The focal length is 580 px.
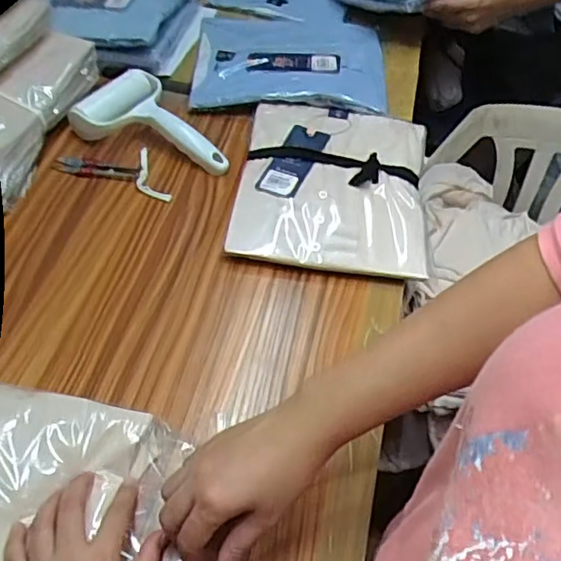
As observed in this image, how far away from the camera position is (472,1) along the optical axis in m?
0.80

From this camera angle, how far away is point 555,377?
8.04 inches

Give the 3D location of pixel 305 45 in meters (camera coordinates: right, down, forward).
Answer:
(0.034, -0.320, 0.797)

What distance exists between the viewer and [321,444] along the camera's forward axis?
0.38 m

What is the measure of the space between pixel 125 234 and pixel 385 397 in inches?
14.67

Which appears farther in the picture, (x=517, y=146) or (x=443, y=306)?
(x=517, y=146)

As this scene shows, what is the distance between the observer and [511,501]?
198 mm

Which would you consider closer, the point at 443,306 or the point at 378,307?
the point at 443,306

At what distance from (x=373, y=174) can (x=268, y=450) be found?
36.9cm

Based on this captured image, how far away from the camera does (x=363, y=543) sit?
0.45m

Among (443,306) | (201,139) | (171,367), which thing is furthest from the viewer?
(201,139)

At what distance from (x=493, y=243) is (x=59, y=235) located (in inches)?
24.77

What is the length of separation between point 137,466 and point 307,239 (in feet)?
0.90

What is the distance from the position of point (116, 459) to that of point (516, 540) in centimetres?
33.8

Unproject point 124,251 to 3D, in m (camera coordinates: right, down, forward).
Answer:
(-0.168, -0.032, 0.629)

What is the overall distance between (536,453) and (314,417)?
20.0 centimetres

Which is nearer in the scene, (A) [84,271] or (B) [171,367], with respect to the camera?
(B) [171,367]

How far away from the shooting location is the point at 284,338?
0.55 metres

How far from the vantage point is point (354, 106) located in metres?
0.74

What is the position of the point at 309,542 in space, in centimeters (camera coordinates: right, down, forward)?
(2.2, 19.5, 43.5)

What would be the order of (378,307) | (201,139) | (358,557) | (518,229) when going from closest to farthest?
1. (358,557)
2. (378,307)
3. (201,139)
4. (518,229)

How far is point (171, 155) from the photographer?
0.69m

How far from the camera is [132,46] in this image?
0.73 meters
